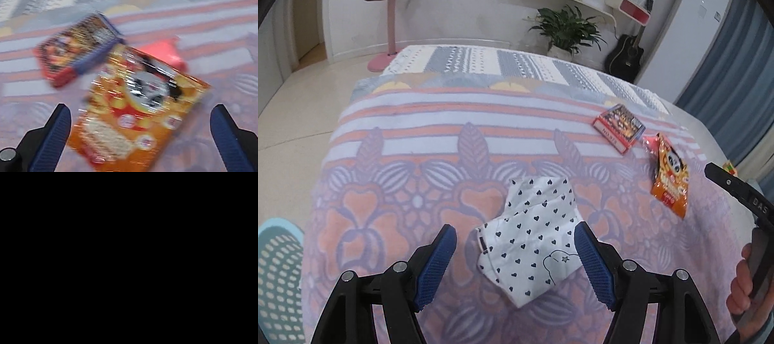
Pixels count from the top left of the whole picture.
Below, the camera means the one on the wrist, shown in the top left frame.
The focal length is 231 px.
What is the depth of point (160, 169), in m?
0.161
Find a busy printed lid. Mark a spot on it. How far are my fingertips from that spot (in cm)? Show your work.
Where the fingertips would meet: pixel (144, 115), depth ≈ 12.9 cm
Busy printed lid: pixel (76, 51), depth ≈ 23.6 cm
Forward = object depth - fingertip depth = 23.6 - 12.9 = 10.7 cm
Right of the fingertips ≈ -7.1 cm
Down from the fingertips ≈ -3.7 cm
Total distance = √(forward² + right² + down²) = √(10.7² + (-7.1)² + (-3.7)²) = 13.4 cm
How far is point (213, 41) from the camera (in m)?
0.244
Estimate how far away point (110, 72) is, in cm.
20.2
